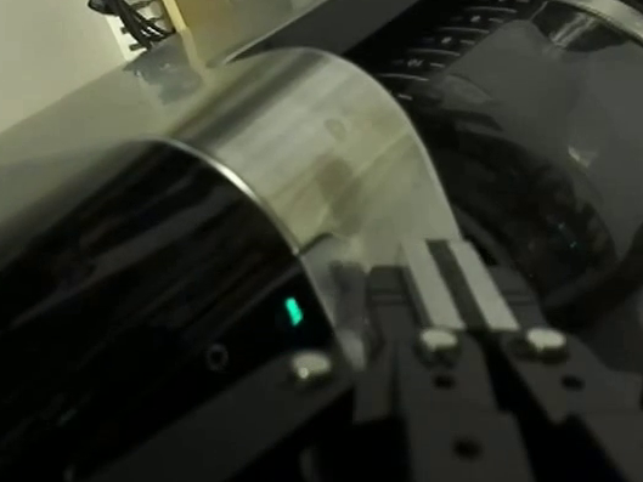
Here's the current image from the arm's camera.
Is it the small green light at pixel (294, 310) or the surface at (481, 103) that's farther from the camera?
The surface at (481, 103)
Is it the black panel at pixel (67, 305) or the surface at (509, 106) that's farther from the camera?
The surface at (509, 106)
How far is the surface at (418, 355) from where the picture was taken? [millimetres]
129 mm
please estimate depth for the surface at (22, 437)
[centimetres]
13 cm
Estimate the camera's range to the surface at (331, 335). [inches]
6 in
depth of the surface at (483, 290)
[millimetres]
153 mm
